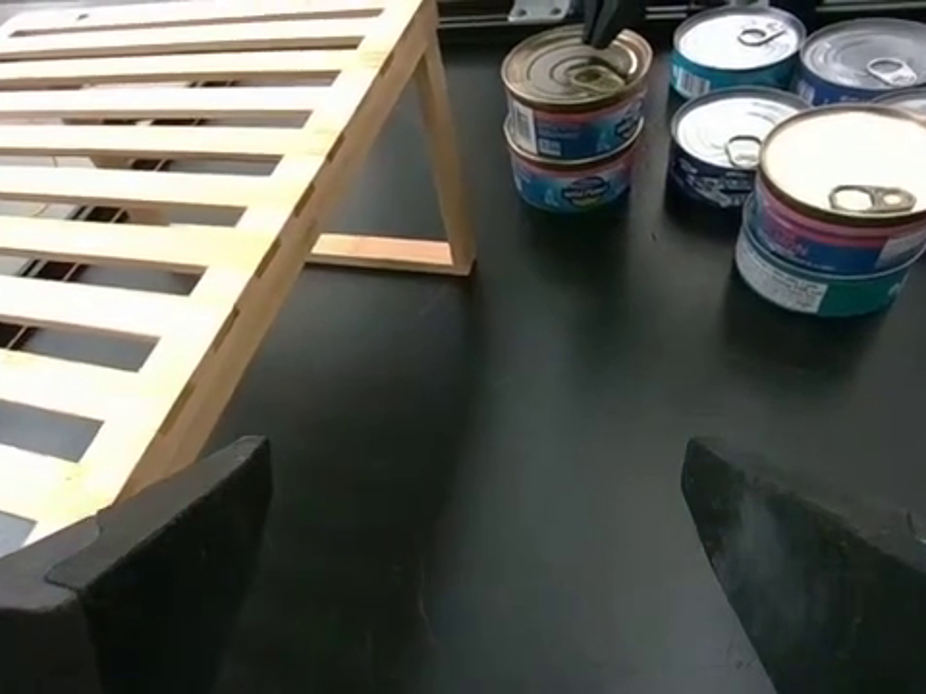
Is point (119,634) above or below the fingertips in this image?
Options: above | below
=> below
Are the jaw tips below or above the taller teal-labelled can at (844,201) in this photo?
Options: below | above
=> below
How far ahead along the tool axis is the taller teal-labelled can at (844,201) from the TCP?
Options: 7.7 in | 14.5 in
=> 7.7 in
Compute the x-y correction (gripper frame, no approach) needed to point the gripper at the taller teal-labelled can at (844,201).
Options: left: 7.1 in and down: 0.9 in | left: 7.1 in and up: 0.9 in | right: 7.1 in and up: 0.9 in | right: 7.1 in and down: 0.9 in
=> right: 7.1 in and up: 0.9 in
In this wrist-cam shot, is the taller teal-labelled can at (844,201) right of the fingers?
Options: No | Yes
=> Yes
